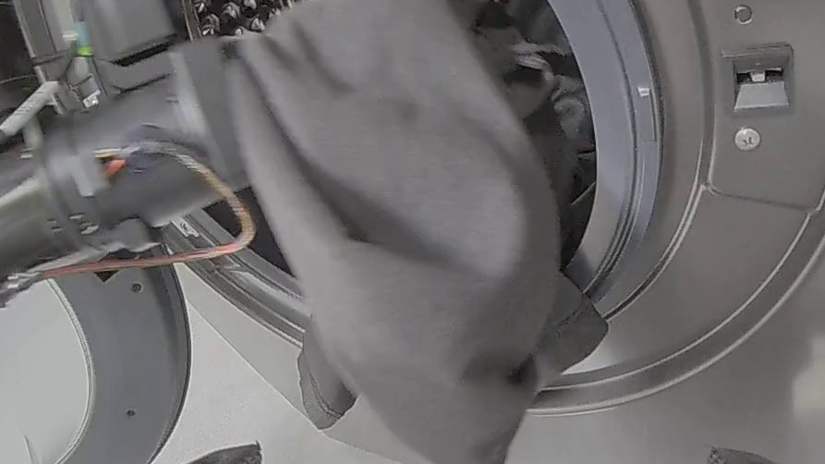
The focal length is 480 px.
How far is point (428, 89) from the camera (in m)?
0.152
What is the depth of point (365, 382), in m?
0.129
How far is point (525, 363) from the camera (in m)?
0.146
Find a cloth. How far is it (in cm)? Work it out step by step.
Pixel: (395, 170)
Endpoints: (287, 256), (549, 181)
Apparent span = √((549 − 287)² + (256 − 181)²) = 273 px
Actual span ≈ 8.2 cm
Distance from the camera = focal length × actual span / apparent span = 480 × 8.2 / 273 = 14.4 cm
